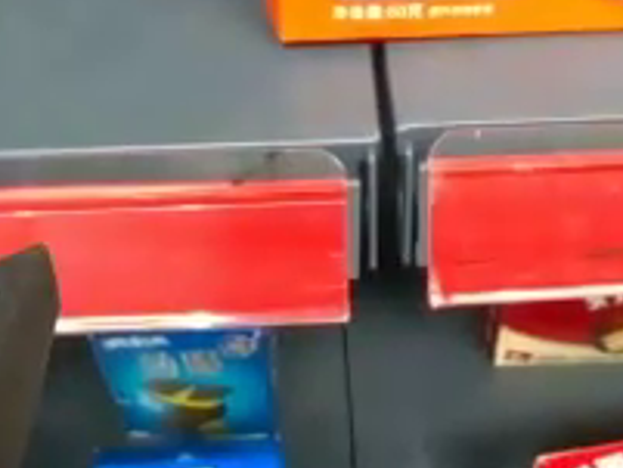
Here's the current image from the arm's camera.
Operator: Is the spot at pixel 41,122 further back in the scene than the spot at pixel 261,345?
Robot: nope
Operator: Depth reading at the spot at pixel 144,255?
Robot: about 28.0 centimeters
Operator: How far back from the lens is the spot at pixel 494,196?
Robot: about 26.6 centimeters
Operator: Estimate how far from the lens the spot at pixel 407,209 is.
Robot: about 28.1 centimeters
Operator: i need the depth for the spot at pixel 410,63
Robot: about 28.9 centimeters
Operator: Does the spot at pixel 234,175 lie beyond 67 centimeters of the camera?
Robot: nope
